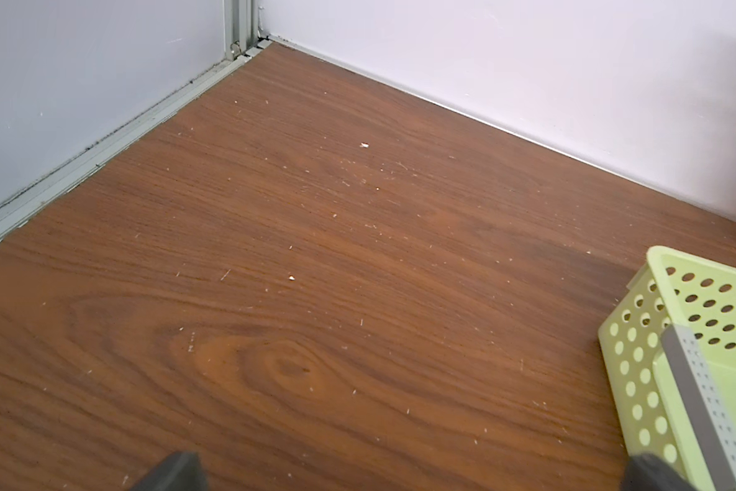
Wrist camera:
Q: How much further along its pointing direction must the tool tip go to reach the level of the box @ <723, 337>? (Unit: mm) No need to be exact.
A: Approx. 192 millimeters
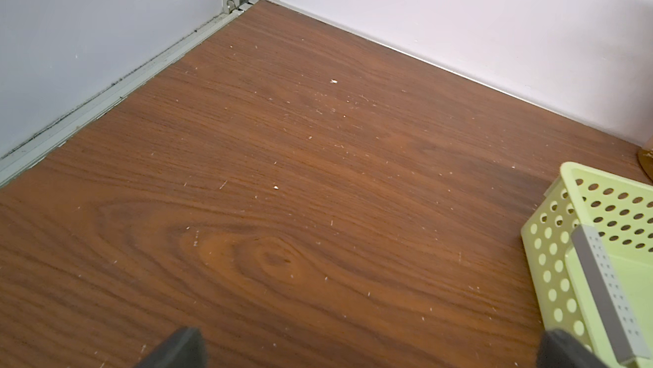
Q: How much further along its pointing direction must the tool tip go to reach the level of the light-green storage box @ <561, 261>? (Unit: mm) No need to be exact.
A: Approx. 125 millimeters
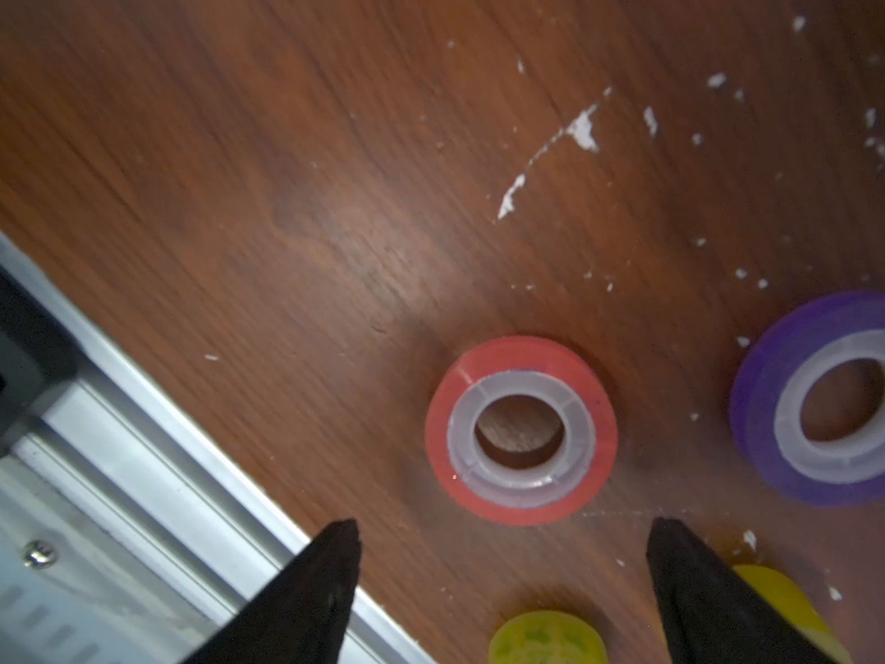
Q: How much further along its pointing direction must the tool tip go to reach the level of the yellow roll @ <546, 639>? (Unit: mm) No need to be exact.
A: Approx. 6 millimeters
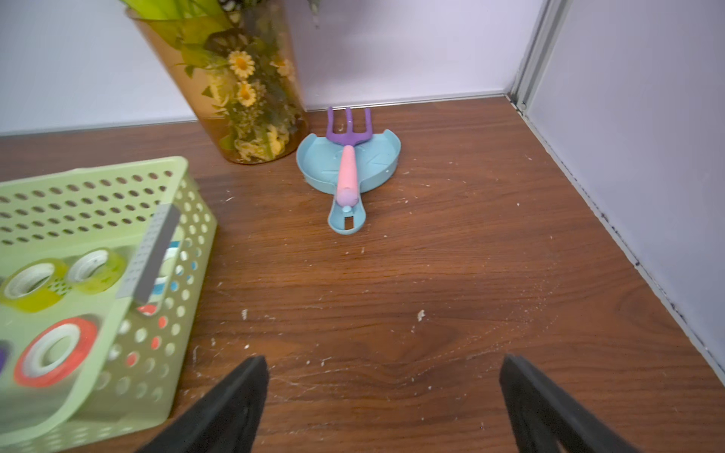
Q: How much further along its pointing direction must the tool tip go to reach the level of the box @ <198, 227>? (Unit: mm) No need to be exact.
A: Approx. 167 millimeters
